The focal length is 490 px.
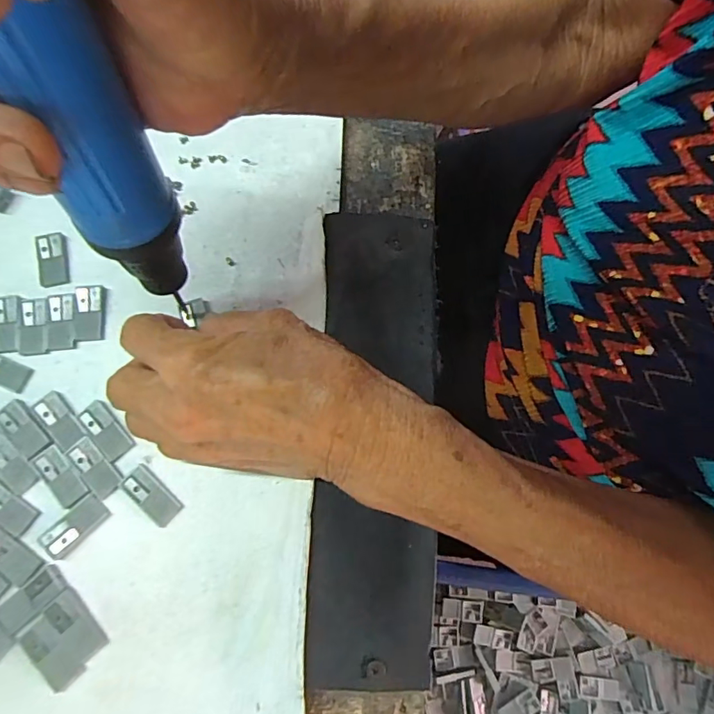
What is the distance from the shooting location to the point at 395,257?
24.5cm

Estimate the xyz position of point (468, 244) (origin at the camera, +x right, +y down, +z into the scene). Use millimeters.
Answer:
(82, -83, 362)

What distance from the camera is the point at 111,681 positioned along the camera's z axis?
201 mm

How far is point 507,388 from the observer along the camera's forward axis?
32.1 centimetres

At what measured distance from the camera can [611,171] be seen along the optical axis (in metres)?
0.23

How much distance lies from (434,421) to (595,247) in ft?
0.46

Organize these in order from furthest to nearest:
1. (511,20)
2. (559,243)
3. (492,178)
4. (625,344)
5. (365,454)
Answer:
(492,178) → (559,243) → (625,344) → (511,20) → (365,454)

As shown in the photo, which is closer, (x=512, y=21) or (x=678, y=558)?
(x=678, y=558)

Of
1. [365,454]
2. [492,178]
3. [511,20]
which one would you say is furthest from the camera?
[492,178]

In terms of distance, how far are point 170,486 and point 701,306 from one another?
0.803 feet

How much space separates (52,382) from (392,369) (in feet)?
0.54

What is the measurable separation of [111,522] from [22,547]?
38 millimetres

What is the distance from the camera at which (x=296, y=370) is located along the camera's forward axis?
0.17 meters

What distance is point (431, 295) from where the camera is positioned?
0.787ft

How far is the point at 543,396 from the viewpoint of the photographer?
0.29 m

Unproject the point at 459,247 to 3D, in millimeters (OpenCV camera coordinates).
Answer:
(76, -81, 363)

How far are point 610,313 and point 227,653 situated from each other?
24.0cm

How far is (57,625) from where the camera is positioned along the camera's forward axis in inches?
7.99

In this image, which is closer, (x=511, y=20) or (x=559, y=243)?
(x=511, y=20)

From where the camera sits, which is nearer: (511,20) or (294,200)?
(511,20)

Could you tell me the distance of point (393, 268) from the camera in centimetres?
24.3

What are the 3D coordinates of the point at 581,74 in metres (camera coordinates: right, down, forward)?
(0.111, -0.140, 0.242)

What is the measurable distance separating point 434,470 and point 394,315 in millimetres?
85
